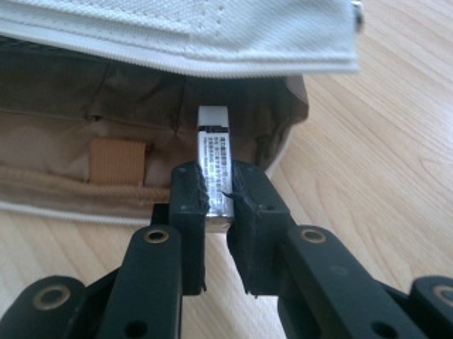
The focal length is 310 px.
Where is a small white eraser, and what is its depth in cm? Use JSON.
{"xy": [214, 158], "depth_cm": 9.7}
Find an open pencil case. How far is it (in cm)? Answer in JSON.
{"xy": [136, 43], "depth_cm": 8.8}
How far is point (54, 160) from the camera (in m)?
0.147
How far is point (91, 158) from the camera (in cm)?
14.4
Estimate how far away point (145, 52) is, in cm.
8.8
